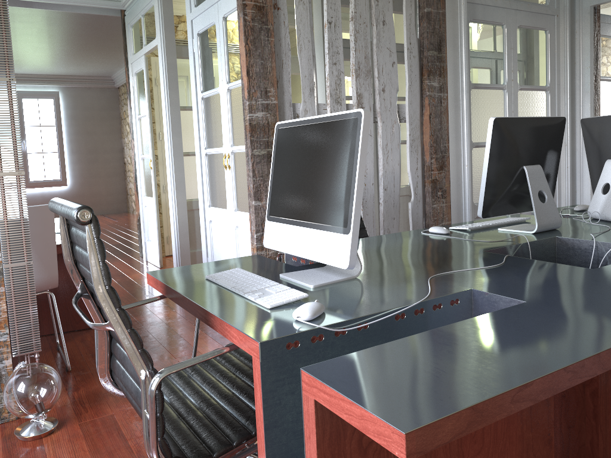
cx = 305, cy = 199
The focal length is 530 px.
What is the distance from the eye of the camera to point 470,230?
234 cm

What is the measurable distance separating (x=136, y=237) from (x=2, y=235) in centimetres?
579

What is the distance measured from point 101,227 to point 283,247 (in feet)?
27.7

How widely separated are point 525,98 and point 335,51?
1763 mm

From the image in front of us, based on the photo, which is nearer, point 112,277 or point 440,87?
point 440,87

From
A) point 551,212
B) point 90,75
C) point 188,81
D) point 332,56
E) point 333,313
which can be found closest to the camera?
point 333,313

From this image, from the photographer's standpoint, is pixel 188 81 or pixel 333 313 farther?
pixel 188 81

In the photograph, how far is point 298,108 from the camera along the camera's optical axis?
9.76ft

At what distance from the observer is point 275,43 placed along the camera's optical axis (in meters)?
2.86

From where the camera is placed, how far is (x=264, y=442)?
1090mm

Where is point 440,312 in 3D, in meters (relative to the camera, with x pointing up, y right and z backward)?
(-0.28, 0.34, -1.33)

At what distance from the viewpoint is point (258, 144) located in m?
2.79

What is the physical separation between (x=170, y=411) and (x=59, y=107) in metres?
11.0

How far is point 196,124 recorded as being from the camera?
418 cm

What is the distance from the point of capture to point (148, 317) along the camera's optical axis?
149 inches

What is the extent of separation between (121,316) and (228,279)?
1.58 feet

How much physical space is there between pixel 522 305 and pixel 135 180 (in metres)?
5.52

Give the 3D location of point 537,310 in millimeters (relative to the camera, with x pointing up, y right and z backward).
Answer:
(-248, 520, -1181)

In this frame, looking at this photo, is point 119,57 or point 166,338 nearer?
point 166,338

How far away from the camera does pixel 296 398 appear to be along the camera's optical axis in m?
1.12

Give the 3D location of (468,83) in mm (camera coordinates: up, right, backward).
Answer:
(778, 1093, -3550)

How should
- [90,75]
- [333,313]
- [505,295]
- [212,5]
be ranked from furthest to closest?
[90,75] → [212,5] → [505,295] → [333,313]

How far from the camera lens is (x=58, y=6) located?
5694 mm
